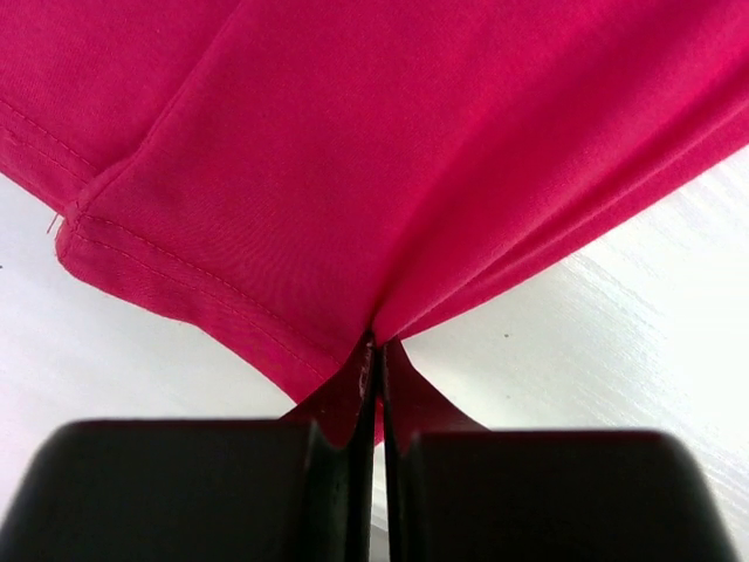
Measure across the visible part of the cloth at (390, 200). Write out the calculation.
Real span: about 17.2 cm
Edge pixels: (42, 200), (657, 200)
Apparent span = 657 - 42 = 615 px
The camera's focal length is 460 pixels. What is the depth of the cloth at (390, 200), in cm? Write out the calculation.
Depth = focal length * real span / apparent span = 460 * 17.2 / 615 = 12.9 cm
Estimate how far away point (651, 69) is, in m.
0.096
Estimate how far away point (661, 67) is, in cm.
9.5
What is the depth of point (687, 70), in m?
0.095
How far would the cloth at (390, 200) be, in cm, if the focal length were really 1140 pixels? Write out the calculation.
Depth = focal length * real span / apparent span = 1140 * 17.2 / 615 = 31.9 cm
